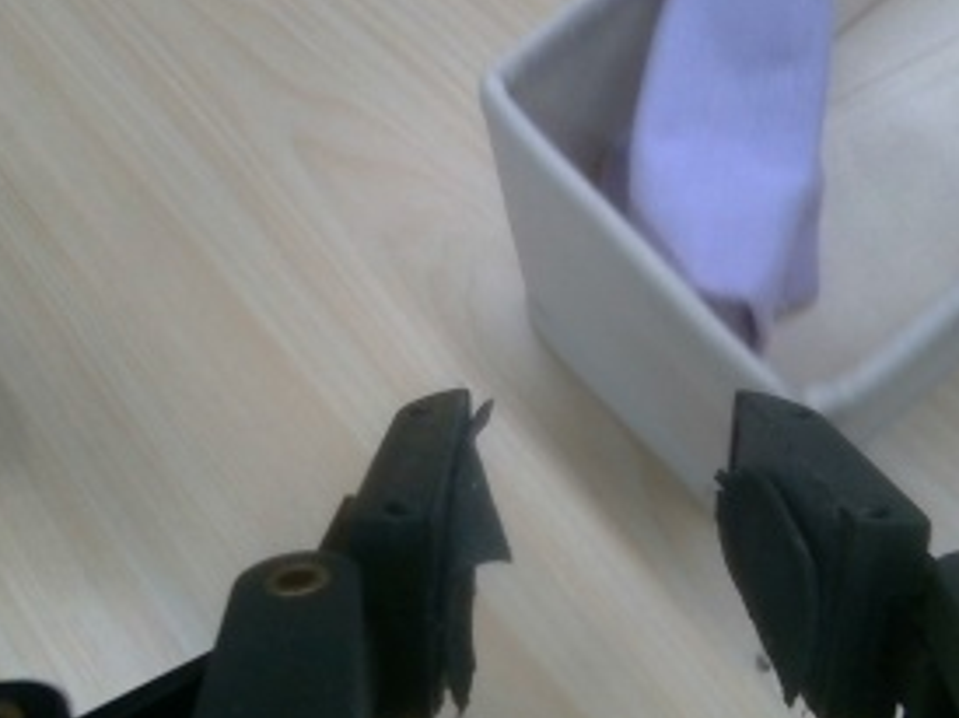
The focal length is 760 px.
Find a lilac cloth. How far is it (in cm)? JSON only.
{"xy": [726, 138], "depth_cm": 15.9}
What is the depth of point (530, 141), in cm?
15.0
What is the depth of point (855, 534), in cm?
6.9
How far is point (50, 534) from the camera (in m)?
0.252
